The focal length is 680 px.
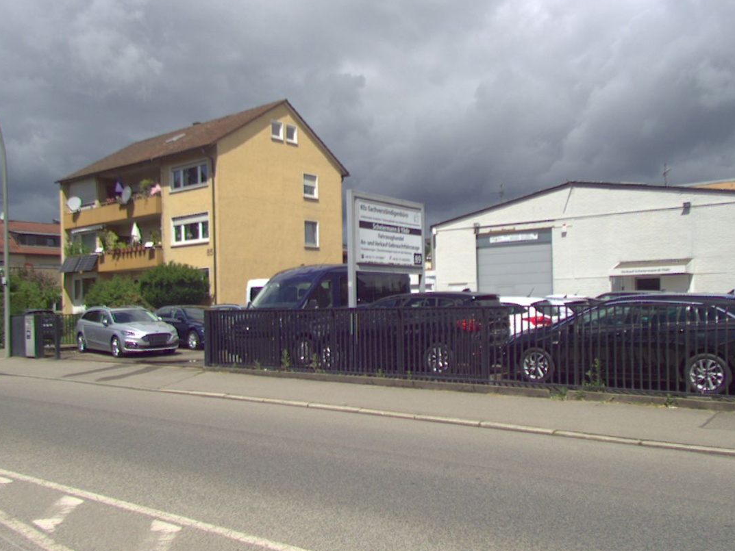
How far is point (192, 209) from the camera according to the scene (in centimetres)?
3472

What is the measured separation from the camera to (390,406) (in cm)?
1026

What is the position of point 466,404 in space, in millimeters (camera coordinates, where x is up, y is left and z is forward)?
(-1897, -1495, 10362)

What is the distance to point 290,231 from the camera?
123ft

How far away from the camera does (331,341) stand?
13.4 m

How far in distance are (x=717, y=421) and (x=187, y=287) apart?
26.5 m

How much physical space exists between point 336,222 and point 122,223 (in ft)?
40.6

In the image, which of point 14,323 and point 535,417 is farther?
point 14,323

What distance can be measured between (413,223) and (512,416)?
713cm

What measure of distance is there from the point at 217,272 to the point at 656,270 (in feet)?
65.1

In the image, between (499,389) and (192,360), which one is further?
(192,360)

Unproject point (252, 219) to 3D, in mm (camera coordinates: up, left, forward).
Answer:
(2818, 5961, 35308)

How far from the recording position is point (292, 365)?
14044 millimetres

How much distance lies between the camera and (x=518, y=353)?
1112 centimetres

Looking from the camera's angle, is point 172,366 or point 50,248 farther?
point 50,248

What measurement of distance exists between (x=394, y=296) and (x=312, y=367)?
3125mm

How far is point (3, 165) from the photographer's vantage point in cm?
2156

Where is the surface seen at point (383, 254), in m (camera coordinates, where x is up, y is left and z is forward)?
(0.43, -0.33, 14.53)

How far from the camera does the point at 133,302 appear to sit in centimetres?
2951

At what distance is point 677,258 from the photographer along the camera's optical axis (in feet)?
95.0

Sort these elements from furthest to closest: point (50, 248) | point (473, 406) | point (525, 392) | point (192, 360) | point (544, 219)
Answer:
1. point (50, 248)
2. point (544, 219)
3. point (192, 360)
4. point (525, 392)
5. point (473, 406)

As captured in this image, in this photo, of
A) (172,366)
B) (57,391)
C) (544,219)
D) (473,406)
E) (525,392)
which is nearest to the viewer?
(473,406)

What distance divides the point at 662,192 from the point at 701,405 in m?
22.3
